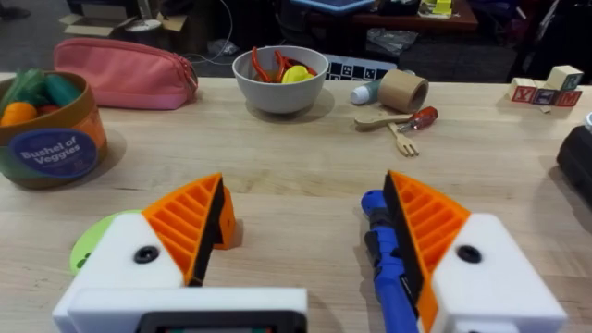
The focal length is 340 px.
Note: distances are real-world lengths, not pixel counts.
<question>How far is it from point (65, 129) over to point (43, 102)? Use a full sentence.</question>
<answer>The segment joining point (65, 129) and point (43, 102) has a length of 0.08 metres.</answer>
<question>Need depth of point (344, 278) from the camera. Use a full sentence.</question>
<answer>Point (344, 278) sits 0.32 metres from the camera.</answer>
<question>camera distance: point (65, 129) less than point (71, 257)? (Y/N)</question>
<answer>N</answer>
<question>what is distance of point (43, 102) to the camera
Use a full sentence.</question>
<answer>Looking through the camera, point (43, 102) is about 0.42 metres away.</answer>
